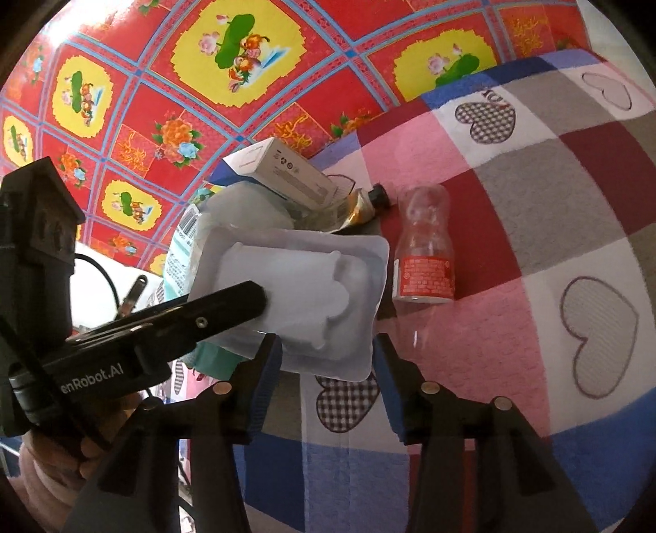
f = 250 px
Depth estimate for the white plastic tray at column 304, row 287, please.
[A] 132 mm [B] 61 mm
[A]

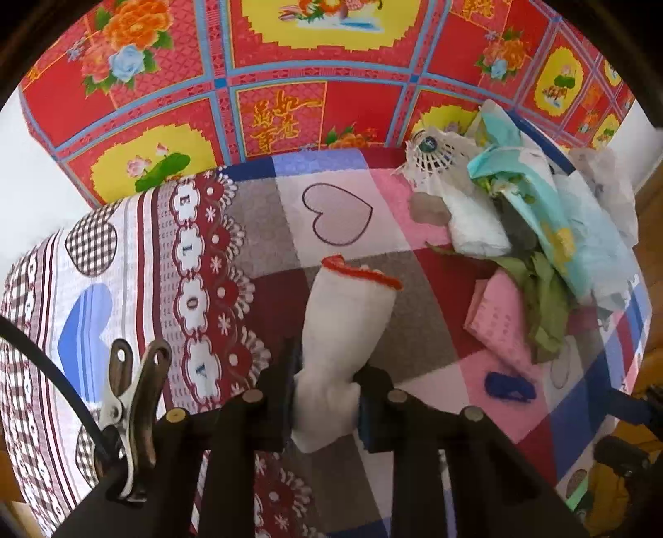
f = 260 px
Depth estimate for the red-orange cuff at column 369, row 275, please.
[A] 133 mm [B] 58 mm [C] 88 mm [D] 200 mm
[C]

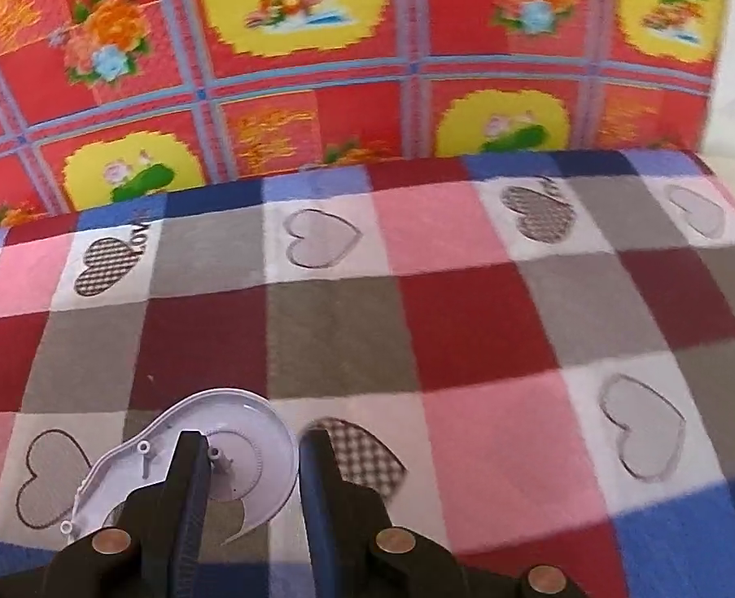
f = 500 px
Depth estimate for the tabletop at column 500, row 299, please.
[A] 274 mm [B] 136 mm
[A]

